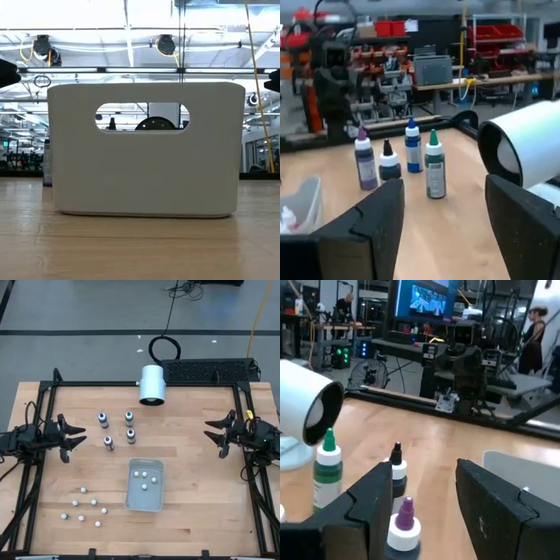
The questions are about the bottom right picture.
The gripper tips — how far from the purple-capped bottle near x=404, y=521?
Approx. 3.9 in
